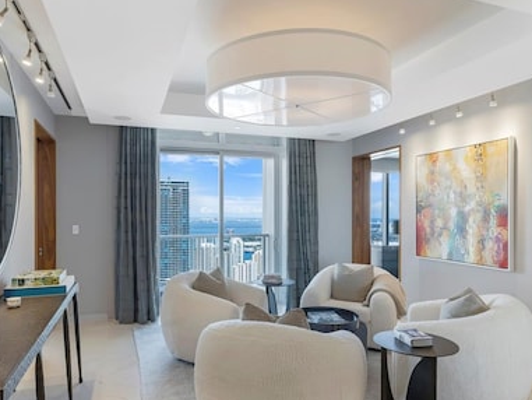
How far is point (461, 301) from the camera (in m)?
3.014
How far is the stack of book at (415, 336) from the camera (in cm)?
252.3
